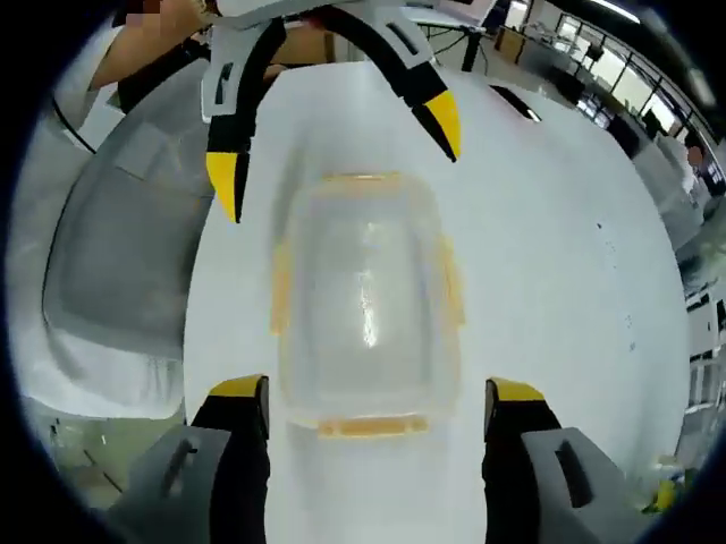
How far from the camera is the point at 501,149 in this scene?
0.30 m

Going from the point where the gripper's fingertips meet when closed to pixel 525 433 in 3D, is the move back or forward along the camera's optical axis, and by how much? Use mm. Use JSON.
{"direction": "back", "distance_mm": 75}

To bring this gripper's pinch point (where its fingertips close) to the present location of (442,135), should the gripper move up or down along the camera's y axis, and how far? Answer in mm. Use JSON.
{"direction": "up", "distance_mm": 142}

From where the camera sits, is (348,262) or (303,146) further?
(303,146)

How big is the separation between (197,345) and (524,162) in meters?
0.50

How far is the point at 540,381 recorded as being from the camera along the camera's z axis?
18.8 centimetres

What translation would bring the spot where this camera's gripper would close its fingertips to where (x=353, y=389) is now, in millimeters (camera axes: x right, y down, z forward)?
(-27, 41, 60)

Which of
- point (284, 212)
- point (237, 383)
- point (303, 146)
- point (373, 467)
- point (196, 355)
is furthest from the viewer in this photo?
point (303, 146)

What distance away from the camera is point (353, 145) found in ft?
0.93

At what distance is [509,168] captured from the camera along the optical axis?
0.29 m

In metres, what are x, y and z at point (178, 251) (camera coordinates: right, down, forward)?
(-0.249, -0.032, 0.235)

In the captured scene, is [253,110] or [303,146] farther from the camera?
[303,146]

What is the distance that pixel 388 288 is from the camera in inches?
8.63

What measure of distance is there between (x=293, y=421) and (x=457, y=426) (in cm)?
14.7

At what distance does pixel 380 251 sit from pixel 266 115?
33.7cm

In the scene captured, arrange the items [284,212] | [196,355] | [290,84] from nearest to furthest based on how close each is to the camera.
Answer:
[196,355], [284,212], [290,84]

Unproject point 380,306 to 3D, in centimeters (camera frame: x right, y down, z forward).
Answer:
(0.8, 2.7, 21.3)

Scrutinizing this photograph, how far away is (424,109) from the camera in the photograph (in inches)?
4.45

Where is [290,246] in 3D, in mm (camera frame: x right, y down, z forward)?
(-81, -30, 232)

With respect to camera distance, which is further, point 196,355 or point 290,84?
point 290,84

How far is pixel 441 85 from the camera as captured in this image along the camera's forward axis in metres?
0.10

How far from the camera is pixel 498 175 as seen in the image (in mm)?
278

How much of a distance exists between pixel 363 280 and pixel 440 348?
0.09 metres

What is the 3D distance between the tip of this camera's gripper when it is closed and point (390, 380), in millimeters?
72

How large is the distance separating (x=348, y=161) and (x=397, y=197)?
0.08m

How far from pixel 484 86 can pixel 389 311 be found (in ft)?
1.94

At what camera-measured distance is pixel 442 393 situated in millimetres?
187
